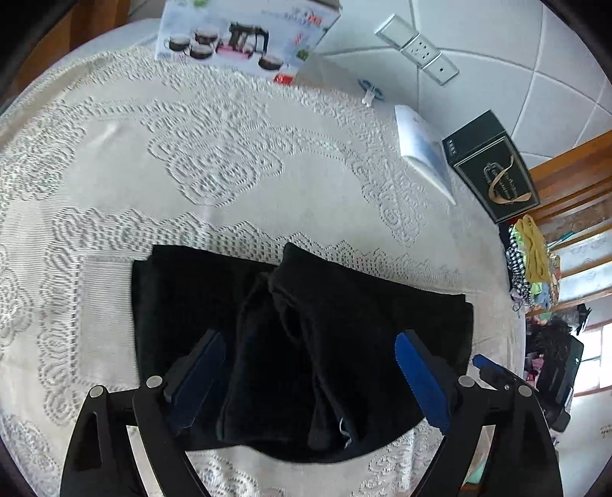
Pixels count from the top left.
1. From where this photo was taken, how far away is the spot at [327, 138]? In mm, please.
~259 millimeters
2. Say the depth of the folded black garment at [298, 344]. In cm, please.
~16.2 centimeters
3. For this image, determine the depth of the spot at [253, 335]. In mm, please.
~152 millimeters
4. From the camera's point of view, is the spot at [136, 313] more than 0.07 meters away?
Yes
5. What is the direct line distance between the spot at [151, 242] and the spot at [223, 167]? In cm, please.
~9.1 centimeters
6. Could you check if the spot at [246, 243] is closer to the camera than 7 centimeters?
No
